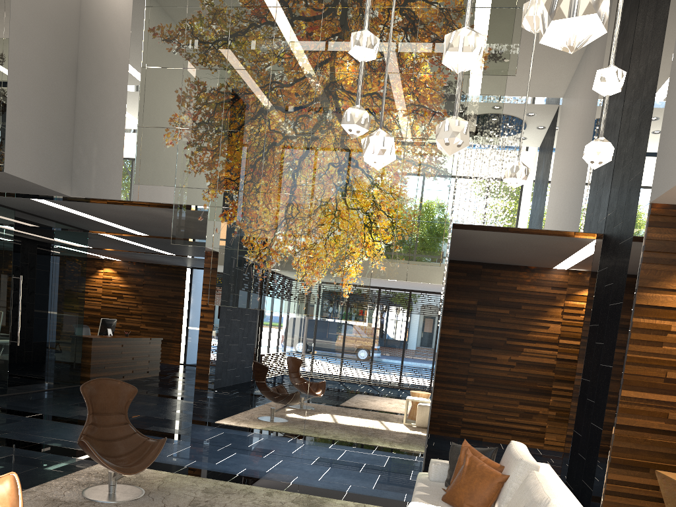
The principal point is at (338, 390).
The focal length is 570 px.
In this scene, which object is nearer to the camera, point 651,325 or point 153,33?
point 651,325

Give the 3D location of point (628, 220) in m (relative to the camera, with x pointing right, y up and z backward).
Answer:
(2.56, 1.49, -5.01)

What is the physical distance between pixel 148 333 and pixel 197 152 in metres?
11.6

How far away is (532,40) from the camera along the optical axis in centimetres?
581

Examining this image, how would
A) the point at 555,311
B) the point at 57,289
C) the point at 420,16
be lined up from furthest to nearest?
the point at 57,289 > the point at 555,311 > the point at 420,16

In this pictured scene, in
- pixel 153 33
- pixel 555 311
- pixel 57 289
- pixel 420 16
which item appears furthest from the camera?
pixel 57 289

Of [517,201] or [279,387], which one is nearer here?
[517,201]

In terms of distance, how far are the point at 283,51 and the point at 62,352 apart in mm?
6676

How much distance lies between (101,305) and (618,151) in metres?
14.6

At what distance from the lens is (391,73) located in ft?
17.1

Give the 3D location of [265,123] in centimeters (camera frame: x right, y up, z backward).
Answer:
(-70, 257, -548)

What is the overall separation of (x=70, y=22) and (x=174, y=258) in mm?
7446

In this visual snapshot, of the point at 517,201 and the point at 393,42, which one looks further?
the point at 517,201

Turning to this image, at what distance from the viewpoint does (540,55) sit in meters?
5.80

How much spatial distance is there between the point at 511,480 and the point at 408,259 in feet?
8.21

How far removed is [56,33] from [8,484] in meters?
5.62

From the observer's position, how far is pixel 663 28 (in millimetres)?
4727

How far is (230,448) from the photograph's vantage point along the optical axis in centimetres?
681

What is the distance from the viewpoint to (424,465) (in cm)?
672

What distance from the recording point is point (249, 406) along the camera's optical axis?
6.74m

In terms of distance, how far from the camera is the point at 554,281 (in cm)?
872

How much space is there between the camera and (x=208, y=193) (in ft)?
18.5

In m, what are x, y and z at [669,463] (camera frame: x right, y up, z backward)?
(2.70, -0.60, -4.64)
